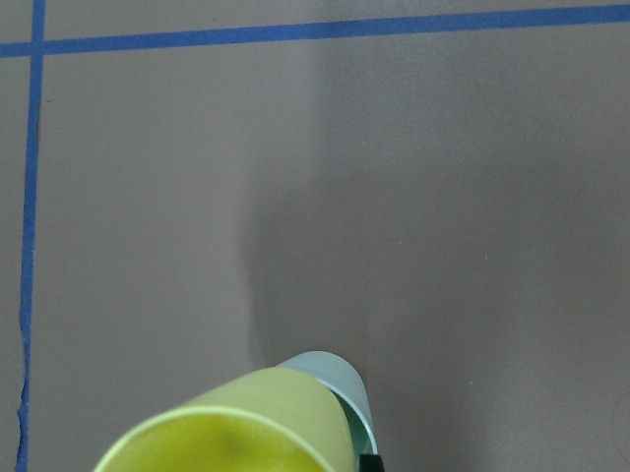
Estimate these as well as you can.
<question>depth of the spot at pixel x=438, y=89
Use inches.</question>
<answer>11 inches</answer>
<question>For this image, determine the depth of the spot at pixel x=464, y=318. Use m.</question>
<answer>0.27 metres</answer>
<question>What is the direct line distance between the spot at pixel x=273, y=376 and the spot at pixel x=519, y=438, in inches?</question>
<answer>7 inches</answer>
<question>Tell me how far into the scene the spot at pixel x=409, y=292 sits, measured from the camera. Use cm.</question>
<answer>27 centimetres</answer>
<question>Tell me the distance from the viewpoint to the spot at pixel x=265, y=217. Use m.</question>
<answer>0.29 metres</answer>
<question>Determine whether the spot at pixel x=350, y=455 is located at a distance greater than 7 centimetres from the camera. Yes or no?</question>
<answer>yes</answer>
